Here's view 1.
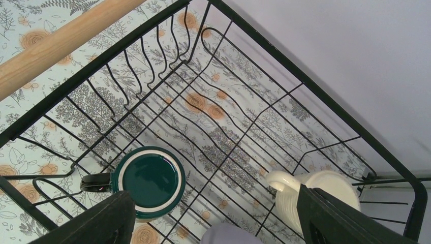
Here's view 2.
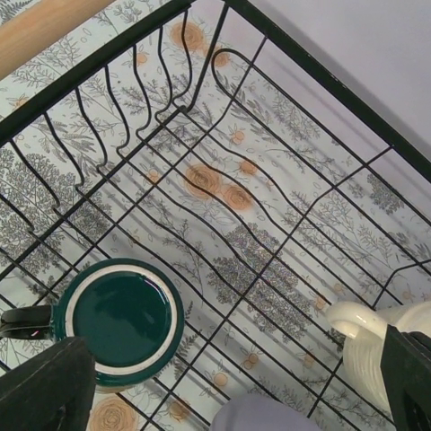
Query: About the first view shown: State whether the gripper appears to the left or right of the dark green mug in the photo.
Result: Right.
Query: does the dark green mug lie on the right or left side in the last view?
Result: Left.
